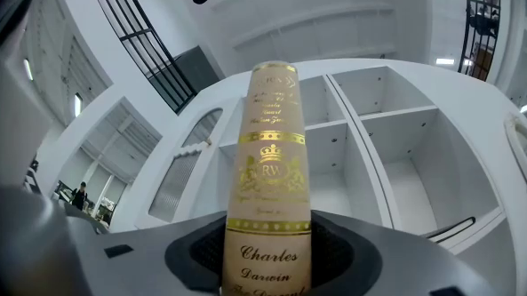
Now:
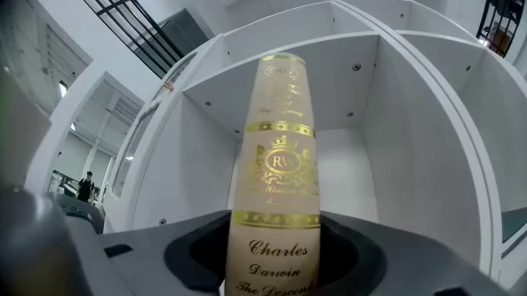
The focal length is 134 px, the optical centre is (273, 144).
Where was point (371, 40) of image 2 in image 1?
[342, 126]
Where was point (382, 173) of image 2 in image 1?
[354, 206]
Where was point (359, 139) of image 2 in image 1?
[341, 181]
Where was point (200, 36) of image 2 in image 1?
[210, 74]
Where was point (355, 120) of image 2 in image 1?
[338, 169]
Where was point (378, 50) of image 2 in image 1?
[346, 131]
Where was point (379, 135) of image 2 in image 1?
[351, 181]
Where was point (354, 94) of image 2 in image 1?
[334, 154]
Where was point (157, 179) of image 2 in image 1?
[203, 208]
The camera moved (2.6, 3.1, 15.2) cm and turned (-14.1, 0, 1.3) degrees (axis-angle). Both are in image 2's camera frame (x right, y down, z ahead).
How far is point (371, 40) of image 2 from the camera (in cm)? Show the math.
Match in image 1: (342, 126)
Lens distortion: too large to triangulate
Depth by eye ≈ 14.4 cm
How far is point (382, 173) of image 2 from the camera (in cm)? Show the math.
Match in image 1: (354, 206)
Lens distortion: too large to triangulate
Depth by eye ≈ 21.1 cm
